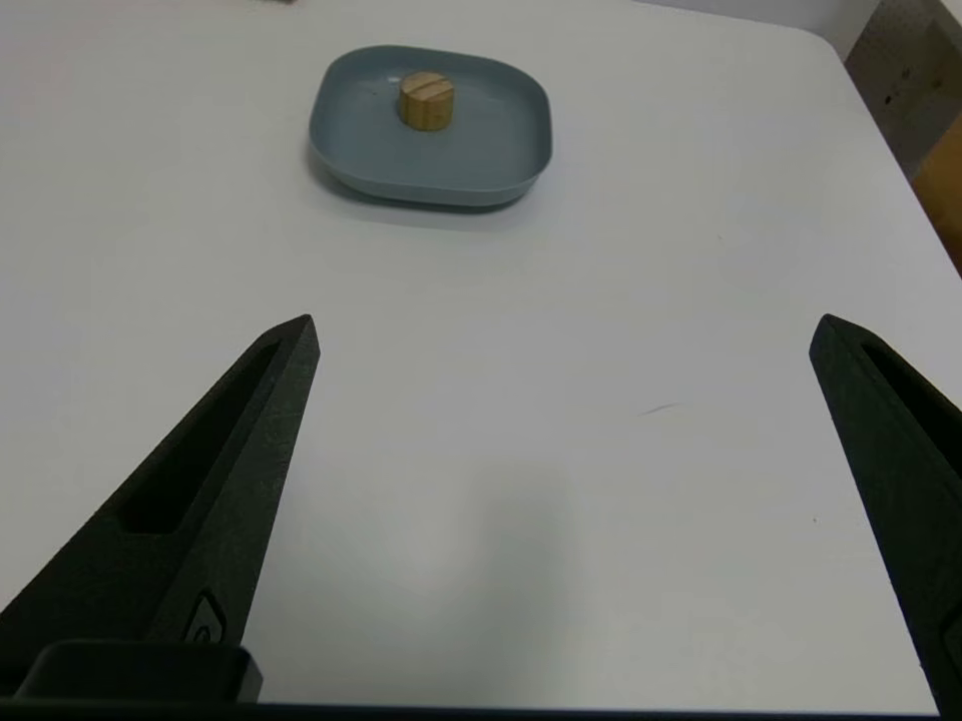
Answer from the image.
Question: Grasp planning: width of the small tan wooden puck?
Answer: Roughly 0.032 m

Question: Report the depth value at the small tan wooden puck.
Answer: Roughly 0.381 m

